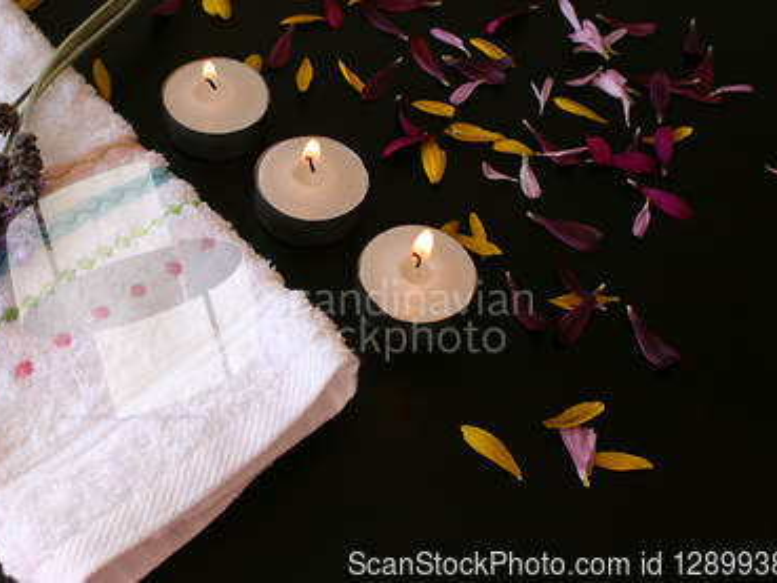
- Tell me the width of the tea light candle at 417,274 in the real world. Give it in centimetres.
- 4 cm
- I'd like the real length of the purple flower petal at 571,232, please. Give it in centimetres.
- 3 cm
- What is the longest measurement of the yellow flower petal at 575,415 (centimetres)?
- 2 cm
